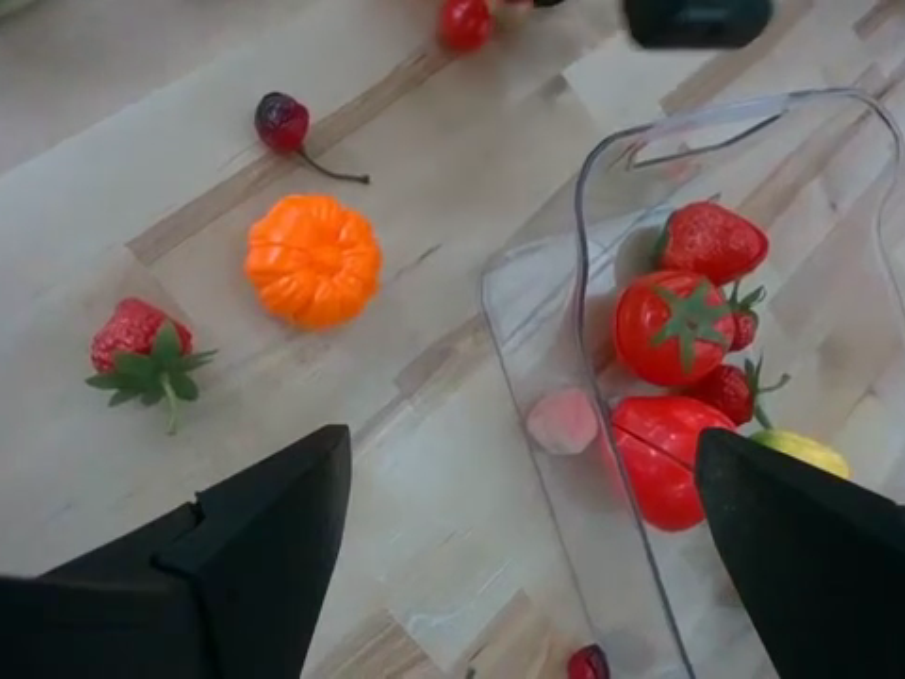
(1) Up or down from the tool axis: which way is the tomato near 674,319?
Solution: In the gripper's own frame, the vertical direction toward the tomato near 674,319 is down.
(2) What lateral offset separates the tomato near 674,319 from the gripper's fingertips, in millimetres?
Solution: 79 mm to the right to line up with the tomato near 674,319.
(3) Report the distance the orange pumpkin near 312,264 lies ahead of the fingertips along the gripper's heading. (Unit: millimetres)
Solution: The orange pumpkin near 312,264: 126 mm.
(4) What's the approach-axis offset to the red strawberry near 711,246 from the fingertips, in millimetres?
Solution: Looks like 197 mm.
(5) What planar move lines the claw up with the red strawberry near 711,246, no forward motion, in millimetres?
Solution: Approximately 106 mm to the right and 0 mm up.
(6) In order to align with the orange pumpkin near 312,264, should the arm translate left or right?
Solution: Left, no doubt.
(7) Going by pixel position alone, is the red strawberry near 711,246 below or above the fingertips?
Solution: The red strawberry near 711,246 appears above the fingertips in the picture.
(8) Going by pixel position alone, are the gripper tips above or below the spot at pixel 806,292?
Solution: In the picture, the gripper tips are below the spot at pixel 806,292.
